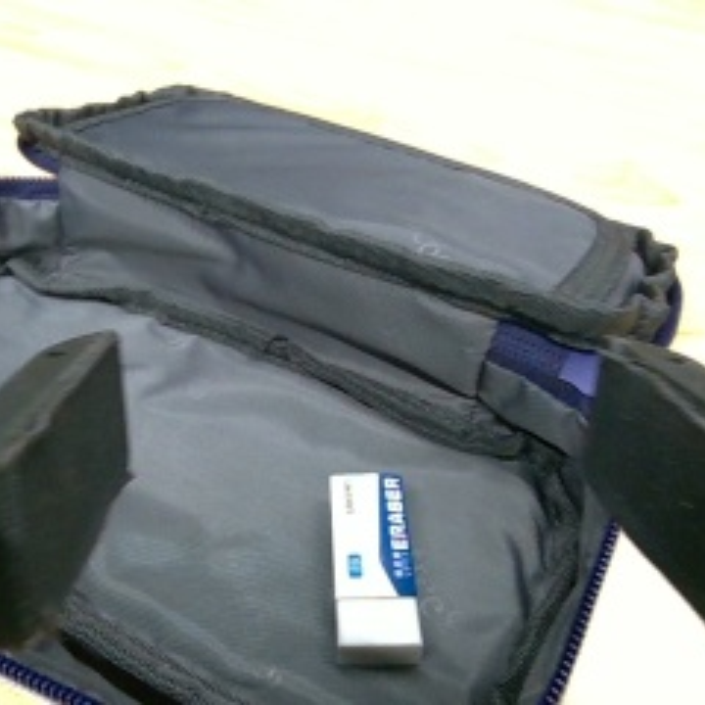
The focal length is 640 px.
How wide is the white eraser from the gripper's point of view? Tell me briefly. The true width of the white eraser is 0.019 m.
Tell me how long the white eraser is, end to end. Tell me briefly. Judging from the image, the white eraser is about 0.044 m long.
